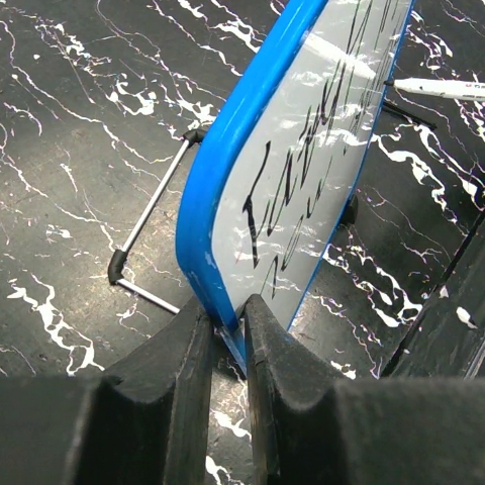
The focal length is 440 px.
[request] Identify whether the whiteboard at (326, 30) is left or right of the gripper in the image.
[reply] right
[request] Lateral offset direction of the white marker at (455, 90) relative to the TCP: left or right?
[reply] right
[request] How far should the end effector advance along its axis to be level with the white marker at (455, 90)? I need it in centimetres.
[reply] 15.2 centimetres
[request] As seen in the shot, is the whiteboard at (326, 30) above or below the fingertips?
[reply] above
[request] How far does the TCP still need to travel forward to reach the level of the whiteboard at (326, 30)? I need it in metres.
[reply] 0.018 metres
